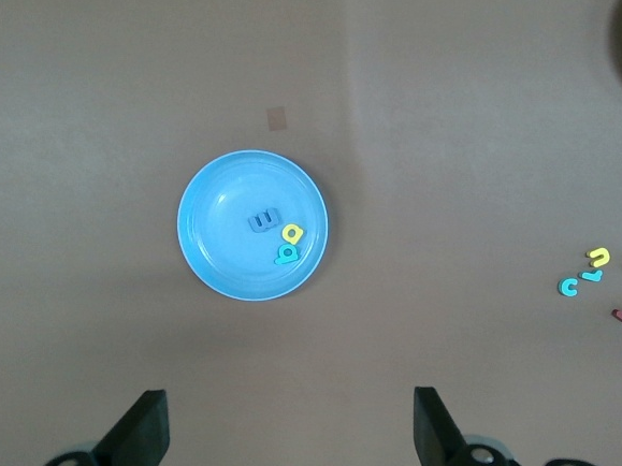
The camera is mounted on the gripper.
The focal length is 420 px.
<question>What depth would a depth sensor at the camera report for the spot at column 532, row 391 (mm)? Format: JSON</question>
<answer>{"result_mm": 578}</answer>
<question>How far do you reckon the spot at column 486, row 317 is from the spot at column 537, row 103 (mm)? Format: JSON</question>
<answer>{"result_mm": 295}</answer>
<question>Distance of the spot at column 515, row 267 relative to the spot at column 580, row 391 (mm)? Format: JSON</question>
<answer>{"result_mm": 205}</answer>
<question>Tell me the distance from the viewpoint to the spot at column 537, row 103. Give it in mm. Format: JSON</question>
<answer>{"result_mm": 541}</answer>
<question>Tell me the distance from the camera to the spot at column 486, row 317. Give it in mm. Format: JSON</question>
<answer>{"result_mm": 571}</answer>
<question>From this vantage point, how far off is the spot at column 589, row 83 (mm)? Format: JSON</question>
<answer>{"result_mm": 536}</answer>
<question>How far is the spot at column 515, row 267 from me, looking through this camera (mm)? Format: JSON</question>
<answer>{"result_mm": 562}</answer>
